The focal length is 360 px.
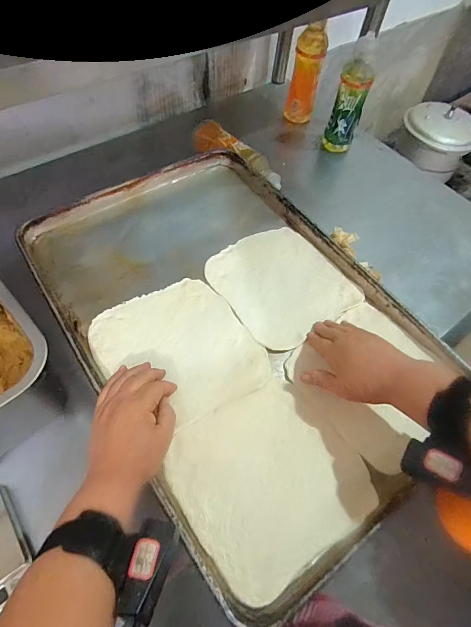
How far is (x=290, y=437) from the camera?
0.43m

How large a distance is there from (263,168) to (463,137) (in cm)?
101.9

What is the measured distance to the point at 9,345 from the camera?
1.594ft

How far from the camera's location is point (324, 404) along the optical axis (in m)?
0.45

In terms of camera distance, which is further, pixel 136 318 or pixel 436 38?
pixel 436 38

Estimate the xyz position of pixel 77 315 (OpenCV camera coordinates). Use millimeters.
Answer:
(-215, 2, 496)

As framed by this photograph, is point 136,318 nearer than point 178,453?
No

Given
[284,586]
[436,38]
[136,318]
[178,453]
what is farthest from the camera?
[436,38]

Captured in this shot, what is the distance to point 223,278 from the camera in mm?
546

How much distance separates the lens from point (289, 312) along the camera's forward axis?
0.53 m

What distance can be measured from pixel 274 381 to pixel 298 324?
9.9cm

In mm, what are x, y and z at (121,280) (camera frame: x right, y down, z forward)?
(-167, -49, 535)

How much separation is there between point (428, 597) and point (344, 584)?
23.4 centimetres

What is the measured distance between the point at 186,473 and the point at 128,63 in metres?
0.86

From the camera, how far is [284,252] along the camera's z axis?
588mm

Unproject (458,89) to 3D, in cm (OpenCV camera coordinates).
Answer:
(111.9, -112.7, 183.1)

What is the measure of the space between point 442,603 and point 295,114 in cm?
142.4

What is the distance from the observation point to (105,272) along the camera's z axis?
0.54 meters

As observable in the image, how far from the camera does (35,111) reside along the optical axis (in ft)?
2.48

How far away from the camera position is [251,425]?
1.455 ft

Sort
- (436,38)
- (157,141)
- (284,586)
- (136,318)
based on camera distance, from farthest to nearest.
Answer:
(436,38), (157,141), (136,318), (284,586)

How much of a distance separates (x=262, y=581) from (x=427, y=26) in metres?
1.73

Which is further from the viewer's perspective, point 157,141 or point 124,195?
point 157,141
